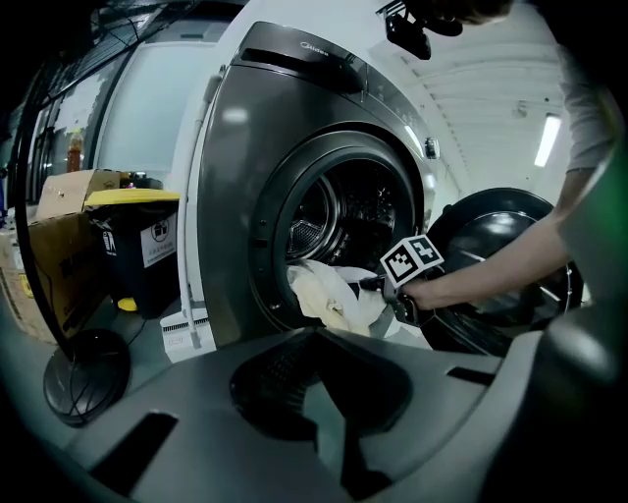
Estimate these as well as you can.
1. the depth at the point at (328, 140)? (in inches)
7.2 in.
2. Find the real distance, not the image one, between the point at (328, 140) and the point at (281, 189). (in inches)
approx 4.0 in
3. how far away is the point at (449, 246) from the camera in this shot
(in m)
About 0.287 m from the camera.
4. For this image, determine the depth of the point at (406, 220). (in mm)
Its depth is about 374 mm.
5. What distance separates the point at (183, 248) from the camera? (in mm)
The camera is 324 mm from the point at (183, 248).
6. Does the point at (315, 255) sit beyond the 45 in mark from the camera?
no
